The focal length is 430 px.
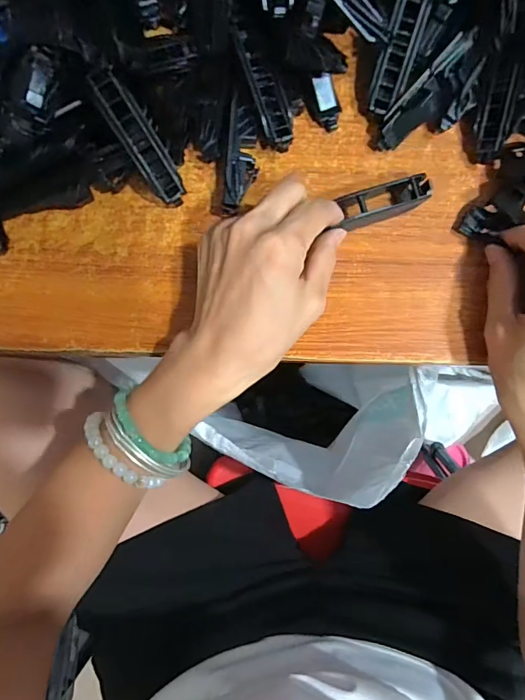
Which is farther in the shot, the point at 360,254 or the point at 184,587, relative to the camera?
the point at 184,587

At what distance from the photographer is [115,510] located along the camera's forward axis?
0.843 ft

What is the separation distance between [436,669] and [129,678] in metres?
0.260

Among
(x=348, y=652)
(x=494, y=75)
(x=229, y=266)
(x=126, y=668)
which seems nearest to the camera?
(x=229, y=266)

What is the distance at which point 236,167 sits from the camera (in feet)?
0.878

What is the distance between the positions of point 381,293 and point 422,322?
0.103ft

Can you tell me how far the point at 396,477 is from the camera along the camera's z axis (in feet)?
1.088

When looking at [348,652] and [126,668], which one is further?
[126,668]

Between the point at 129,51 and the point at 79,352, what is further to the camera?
the point at 79,352

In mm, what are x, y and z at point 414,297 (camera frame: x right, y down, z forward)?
(97, -34, 272)

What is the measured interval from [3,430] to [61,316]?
10.4cm

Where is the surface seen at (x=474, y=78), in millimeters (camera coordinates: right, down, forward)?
(126, -161, 259)

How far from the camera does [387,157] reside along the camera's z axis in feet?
0.913

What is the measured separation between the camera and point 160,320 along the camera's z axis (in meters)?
0.282

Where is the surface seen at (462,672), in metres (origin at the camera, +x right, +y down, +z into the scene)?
(0.171, 0.276, 0.340)

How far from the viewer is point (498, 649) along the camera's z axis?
34.5cm

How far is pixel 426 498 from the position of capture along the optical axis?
1.385ft

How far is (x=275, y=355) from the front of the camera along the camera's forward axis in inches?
9.20

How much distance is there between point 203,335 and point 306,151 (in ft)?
0.464

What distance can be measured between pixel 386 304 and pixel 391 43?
15.0 cm

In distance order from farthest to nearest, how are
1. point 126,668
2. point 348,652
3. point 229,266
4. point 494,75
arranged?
point 126,668, point 348,652, point 494,75, point 229,266

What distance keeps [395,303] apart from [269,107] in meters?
0.141

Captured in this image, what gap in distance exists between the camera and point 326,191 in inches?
11.14
